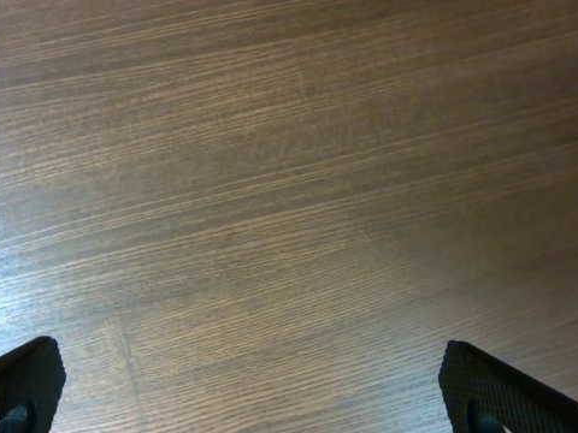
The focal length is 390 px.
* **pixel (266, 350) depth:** 27.0 centimeters
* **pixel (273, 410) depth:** 27.0 centimeters
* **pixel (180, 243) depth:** 26.2 centimeters
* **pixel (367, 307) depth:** 28.1 centimeters
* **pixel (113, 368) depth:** 25.4 centimeters
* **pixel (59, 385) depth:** 9.0 centimeters
